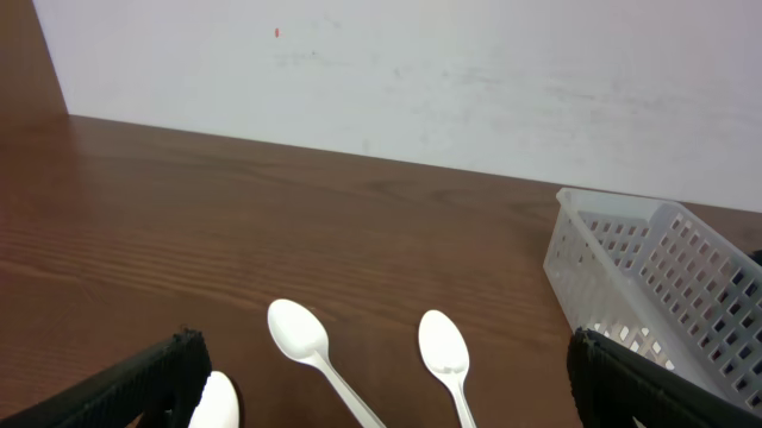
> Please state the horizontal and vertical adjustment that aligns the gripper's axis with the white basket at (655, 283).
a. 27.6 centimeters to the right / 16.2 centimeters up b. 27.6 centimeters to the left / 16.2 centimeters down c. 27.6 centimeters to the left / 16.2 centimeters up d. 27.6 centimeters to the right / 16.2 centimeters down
d. 27.6 centimeters to the right / 16.2 centimeters down
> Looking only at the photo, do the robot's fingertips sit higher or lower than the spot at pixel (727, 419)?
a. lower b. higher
b. higher
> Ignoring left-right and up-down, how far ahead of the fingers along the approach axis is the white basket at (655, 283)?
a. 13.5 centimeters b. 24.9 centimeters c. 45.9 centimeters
b. 24.9 centimeters
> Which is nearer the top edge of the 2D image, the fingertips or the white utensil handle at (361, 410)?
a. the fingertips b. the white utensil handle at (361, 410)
a. the fingertips
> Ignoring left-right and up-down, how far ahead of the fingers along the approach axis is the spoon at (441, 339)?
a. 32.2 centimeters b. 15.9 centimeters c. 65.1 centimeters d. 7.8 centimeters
b. 15.9 centimeters
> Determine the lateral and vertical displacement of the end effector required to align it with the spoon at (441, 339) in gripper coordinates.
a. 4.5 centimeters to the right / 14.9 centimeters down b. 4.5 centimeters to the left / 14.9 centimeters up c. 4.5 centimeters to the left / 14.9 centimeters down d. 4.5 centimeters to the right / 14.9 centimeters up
a. 4.5 centimeters to the right / 14.9 centimeters down
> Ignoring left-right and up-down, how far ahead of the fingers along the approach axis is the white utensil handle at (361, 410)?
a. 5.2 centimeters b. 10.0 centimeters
b. 10.0 centimeters
